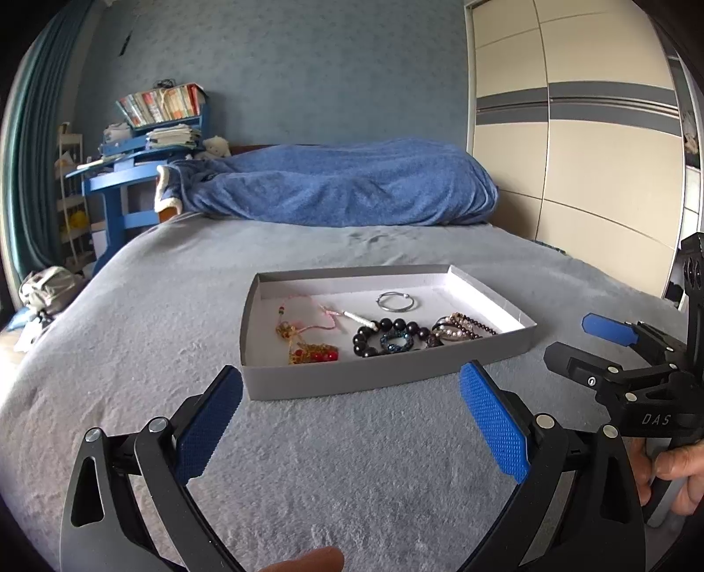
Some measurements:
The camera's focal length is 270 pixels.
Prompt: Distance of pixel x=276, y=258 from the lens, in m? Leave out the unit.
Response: 0.514

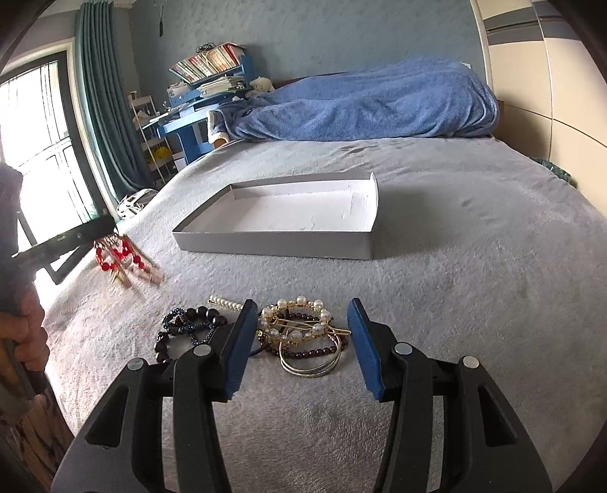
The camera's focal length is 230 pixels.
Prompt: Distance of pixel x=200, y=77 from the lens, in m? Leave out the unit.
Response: 1.343

